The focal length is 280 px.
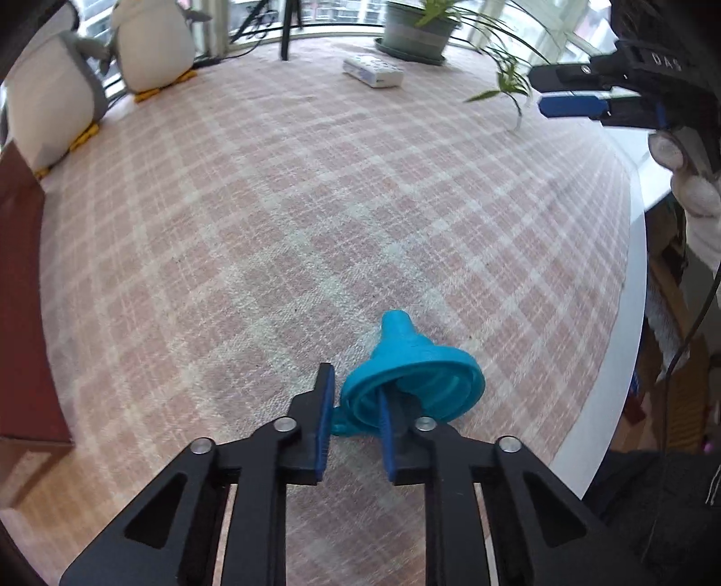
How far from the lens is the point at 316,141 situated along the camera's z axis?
0.215 meters

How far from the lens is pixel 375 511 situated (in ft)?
0.375

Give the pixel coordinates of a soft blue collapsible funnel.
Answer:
[415,370]

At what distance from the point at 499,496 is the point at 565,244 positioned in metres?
0.270

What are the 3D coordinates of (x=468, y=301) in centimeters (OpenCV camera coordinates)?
(7.5, 0.1, 17.3)

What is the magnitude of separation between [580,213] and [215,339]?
0.411 metres

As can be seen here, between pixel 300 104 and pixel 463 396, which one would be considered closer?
pixel 463 396

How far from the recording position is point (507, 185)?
0.239 meters

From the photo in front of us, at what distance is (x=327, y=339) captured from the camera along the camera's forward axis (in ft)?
0.488

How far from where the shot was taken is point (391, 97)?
278mm

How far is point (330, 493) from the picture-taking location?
0.116 metres

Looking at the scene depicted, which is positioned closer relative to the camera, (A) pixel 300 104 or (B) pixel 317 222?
(B) pixel 317 222

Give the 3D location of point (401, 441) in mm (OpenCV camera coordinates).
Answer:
(14, 42, 74)

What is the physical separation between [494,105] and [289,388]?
0.514 meters

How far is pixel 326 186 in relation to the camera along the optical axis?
19.3 centimetres

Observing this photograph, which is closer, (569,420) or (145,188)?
(569,420)

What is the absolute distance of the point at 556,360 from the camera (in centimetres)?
16.7

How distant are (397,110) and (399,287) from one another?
233 millimetres

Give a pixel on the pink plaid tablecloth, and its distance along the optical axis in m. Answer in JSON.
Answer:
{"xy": [316, 226], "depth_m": 0.177}
